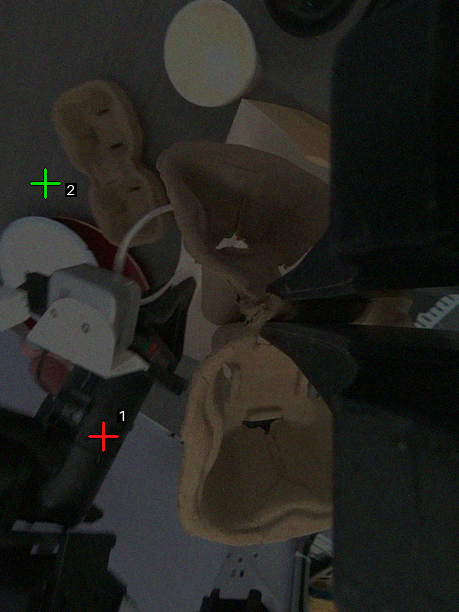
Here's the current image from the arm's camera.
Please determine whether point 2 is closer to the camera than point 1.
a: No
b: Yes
a
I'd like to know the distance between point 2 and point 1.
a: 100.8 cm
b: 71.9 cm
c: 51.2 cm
c
